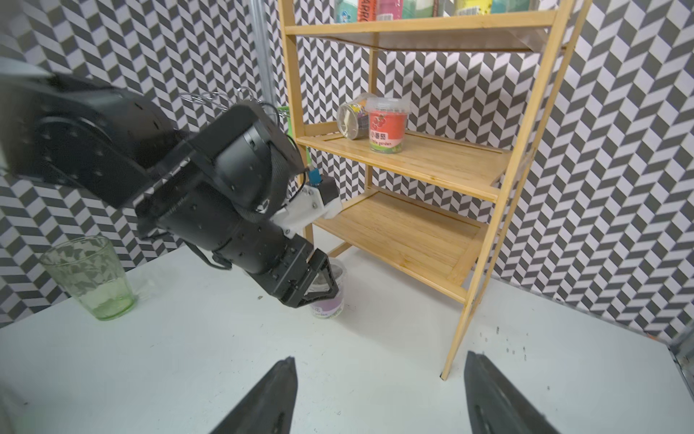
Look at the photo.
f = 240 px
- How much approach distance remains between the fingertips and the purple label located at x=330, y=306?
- ~11.4 in
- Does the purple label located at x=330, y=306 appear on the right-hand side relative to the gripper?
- no
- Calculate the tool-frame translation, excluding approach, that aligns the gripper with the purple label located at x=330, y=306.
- left: 2.2 in, down: 10.0 in
